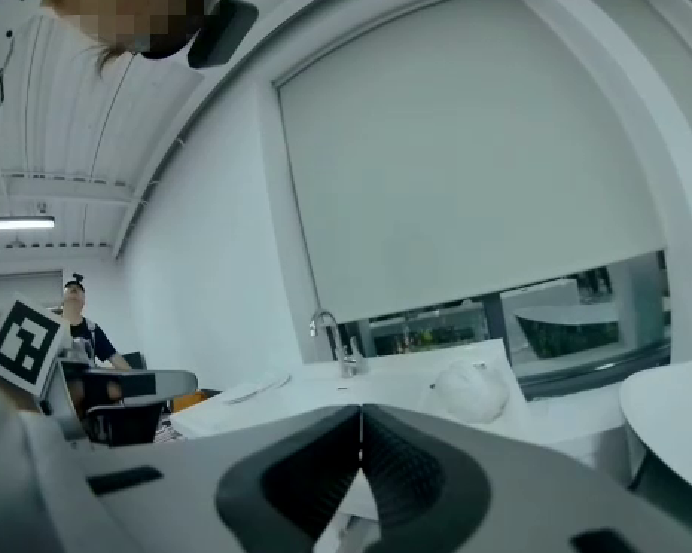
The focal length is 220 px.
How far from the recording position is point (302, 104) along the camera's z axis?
43.11 inches

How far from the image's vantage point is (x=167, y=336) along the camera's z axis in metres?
1.70

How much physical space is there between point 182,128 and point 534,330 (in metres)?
2.88

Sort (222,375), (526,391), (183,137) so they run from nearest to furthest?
(526,391), (222,375), (183,137)

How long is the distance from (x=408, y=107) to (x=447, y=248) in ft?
2.06

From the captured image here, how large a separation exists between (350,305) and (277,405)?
19.51 inches

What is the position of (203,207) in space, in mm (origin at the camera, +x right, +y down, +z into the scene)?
(-888, -437, 1269)

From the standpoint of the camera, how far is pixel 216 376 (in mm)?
1264

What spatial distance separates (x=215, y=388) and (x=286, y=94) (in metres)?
1.91

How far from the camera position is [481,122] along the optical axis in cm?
68.0

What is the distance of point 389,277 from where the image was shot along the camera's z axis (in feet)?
2.89

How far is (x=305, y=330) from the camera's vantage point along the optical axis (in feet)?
3.18

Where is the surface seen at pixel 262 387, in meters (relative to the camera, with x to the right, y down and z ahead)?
(-0.325, 0.419, 0.782)

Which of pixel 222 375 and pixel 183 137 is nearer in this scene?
pixel 222 375

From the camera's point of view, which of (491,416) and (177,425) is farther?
(177,425)

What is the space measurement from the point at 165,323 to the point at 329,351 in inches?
64.51

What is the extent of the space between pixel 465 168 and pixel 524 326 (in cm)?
111.0

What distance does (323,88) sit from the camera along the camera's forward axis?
102.8cm

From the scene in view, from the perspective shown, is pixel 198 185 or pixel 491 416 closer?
pixel 491 416

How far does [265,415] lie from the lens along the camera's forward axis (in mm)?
576

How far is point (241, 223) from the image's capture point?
1.06m

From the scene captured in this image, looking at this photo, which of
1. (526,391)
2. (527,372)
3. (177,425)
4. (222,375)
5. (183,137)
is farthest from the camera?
(183,137)

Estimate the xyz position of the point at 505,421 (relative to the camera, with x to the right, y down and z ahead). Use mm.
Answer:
(258, 235, 272)
